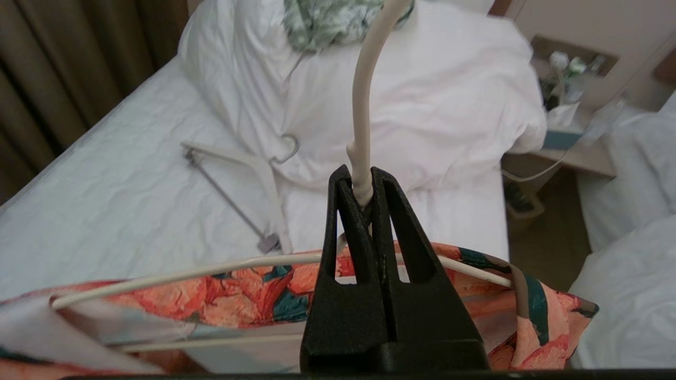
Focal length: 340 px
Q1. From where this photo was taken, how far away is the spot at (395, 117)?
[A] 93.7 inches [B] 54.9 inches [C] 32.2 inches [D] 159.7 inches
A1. [C]

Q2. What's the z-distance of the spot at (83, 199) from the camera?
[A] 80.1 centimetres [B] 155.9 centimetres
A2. [A]

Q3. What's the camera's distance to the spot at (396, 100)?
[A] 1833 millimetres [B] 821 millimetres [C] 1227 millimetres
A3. [B]

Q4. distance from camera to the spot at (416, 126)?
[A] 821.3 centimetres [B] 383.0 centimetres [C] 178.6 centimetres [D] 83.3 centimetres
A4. [D]

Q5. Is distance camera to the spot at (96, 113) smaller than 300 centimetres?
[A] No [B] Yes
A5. [B]

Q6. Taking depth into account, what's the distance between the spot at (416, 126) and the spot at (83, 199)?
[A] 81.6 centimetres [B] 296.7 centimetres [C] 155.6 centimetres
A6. [A]

